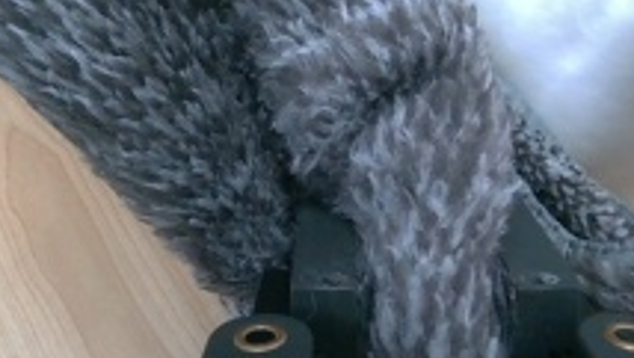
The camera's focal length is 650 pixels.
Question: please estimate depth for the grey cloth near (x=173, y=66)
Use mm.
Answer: The camera is 94 millimetres from the grey cloth near (x=173, y=66).

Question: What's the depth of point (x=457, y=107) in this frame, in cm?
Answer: Around 9 centimetres.

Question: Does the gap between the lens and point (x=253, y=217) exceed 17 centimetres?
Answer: nope

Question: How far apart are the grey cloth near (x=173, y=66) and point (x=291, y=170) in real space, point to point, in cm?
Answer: approx 2 centimetres

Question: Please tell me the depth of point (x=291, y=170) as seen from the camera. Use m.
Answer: Close to 0.10 metres.

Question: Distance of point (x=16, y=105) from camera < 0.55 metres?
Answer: yep

